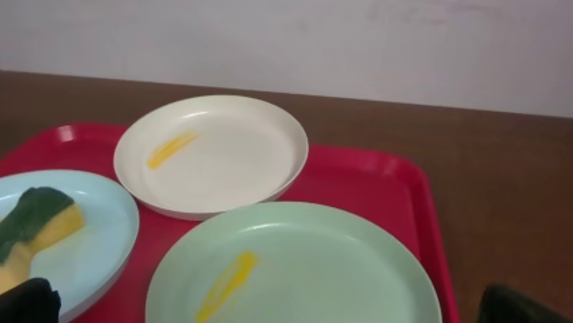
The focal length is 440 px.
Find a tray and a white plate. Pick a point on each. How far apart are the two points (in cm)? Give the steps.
Tray: at (364, 181), depth ≈ 43.2 cm
White plate: at (230, 171), depth ≈ 43.8 cm
Difference across the image ≈ 13.1 cm
Depth difference = 43.8 - 43.2 = 0.6 cm
Straight-line distance = √(difference across the image² + depth difference²) = √(13.1² + 0.6²) = 13.1 cm
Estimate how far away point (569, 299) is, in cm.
31.1
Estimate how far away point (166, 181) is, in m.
0.421
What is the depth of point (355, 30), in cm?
57.1
